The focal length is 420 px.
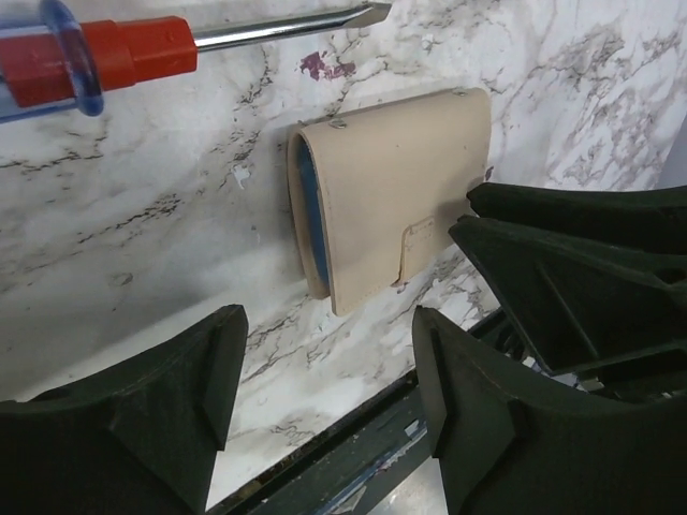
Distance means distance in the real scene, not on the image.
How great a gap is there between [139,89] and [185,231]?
0.151ft

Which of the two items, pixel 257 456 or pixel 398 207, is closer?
pixel 398 207

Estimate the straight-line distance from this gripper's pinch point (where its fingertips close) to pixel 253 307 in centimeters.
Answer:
4.4

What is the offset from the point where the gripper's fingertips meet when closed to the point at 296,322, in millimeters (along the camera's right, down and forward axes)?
(-17, 10, 52)

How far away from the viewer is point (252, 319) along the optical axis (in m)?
0.181

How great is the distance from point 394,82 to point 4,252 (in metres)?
0.148

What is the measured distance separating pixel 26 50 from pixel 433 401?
127 mm

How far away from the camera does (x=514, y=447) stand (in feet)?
0.206

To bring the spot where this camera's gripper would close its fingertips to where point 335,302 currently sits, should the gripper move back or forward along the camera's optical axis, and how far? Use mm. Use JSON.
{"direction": "forward", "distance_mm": 25}

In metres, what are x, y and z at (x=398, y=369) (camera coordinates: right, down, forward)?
(0.036, 0.075, 0.295)

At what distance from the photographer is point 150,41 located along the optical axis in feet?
0.317

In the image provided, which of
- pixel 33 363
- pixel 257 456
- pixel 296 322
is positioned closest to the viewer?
pixel 33 363

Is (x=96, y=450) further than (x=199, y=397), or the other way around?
(x=199, y=397)

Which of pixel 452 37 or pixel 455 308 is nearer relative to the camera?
pixel 452 37

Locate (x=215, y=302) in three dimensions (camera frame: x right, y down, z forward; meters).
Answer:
(-0.051, 0.015, 0.164)

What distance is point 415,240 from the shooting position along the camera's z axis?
19.6 cm

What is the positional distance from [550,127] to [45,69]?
29.4cm

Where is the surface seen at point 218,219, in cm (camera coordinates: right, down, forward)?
(-4.6, -1.5, 14.9)

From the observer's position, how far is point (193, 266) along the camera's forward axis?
151 mm

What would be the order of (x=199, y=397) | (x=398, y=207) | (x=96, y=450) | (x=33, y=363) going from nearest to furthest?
(x=96, y=450)
(x=199, y=397)
(x=33, y=363)
(x=398, y=207)

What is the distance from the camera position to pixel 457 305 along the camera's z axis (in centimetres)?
31.4

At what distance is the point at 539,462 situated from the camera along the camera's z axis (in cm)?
5.6

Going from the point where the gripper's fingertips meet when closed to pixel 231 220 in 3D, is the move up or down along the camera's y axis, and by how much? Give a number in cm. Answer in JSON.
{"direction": "up", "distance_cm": 3.4}

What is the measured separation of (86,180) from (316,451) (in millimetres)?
226

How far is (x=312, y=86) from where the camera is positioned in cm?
15.1

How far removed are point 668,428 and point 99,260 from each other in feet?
0.455

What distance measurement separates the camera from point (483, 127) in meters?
0.199
